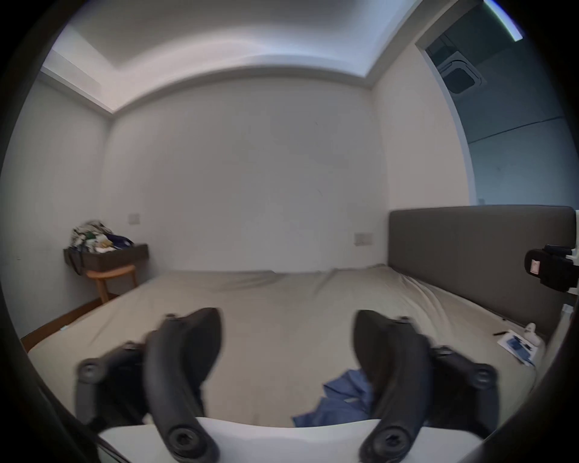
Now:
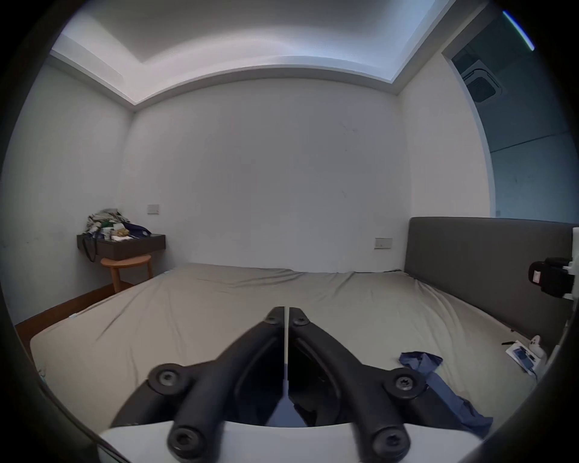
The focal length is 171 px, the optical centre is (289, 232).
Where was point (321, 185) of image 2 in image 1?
[297, 184]
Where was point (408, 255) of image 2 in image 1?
[390, 249]
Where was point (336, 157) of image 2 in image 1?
[311, 156]
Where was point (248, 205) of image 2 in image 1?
[225, 209]
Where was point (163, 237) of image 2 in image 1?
[145, 246]
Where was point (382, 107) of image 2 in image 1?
[357, 103]
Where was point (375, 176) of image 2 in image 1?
[352, 172]
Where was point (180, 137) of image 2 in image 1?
[157, 144]
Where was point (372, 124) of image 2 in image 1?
[348, 120]
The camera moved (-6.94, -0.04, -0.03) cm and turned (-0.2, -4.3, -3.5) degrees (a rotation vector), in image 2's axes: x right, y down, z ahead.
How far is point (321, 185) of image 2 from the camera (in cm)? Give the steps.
In image 1: (297, 184)
Lens distortion: small
Corrected for the turn = (297, 184) rotated by (0.2, 4.3, 3.5) degrees = (313, 184)
Parallax in x = 313 - 321 = -8 px, too small to triangulate
Depth by eye ≈ 132.2 cm
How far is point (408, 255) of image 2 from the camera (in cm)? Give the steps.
In image 1: (390, 249)
Lens distortion: too large to triangulate
Depth by eye ≈ 127.6 cm
